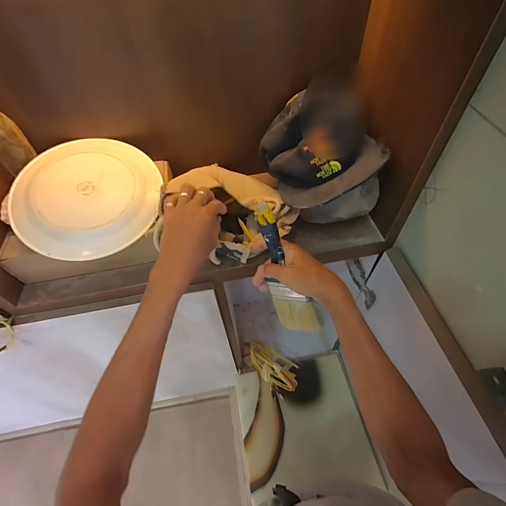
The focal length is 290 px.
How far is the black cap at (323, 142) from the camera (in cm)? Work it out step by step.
Edges: (260, 157), (360, 102)
Real size ≈ 19.9 cm
Size in the image = √((360 − 260)² + (157 − 102)²) = 114 px
Depth = focal length × real size ÷ size in the image = 290 × 19.9 ÷ 114 = 50.6 cm
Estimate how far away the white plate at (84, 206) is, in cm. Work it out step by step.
Edges: (6, 197), (160, 197)
Real size ≈ 25.1 cm
Size in the image = 160 − 6 = 154 px
Depth = focal length × real size ÷ size in the image = 290 × 25.1 ÷ 154 = 47.3 cm
